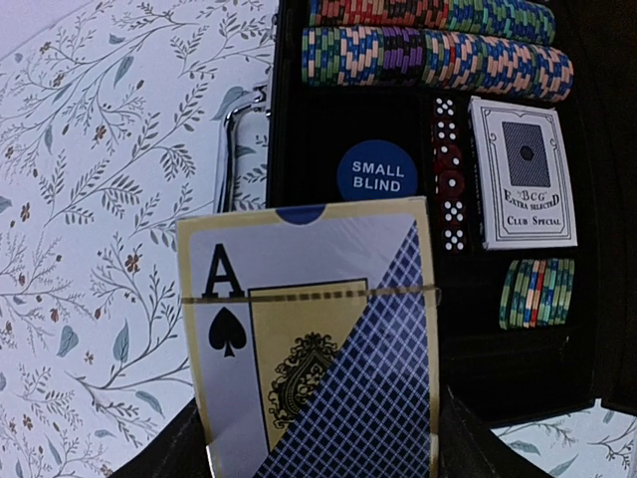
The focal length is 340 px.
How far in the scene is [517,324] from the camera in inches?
6.24

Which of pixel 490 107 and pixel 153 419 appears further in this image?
pixel 153 419

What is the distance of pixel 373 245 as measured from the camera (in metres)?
0.080

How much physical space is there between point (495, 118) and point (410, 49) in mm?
64

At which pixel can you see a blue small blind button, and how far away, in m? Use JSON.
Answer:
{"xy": [383, 176], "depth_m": 0.194}

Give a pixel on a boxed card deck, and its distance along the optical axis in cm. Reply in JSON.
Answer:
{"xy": [317, 339], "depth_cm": 7.8}

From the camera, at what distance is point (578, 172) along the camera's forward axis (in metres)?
0.165

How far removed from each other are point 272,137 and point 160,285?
0.121 metres

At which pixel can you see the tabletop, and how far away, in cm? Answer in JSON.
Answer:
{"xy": [109, 198], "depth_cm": 21.8}

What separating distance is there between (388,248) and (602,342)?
0.180 metres

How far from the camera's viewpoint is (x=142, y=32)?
23.6cm

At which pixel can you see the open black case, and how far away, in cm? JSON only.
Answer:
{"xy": [308, 134], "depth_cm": 19.3}

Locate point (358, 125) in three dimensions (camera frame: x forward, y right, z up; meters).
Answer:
(0.199, 0.024, 0.067)

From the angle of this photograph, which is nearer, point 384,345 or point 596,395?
point 384,345

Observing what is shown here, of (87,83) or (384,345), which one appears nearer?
(384,345)

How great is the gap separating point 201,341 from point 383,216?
2.12 inches

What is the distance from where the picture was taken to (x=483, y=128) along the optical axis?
6.89 inches

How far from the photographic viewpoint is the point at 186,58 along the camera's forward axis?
227 mm

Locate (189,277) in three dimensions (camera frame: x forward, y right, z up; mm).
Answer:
(78, -32, -10)

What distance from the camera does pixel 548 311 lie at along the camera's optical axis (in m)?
0.152

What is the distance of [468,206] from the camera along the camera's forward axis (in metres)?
0.180
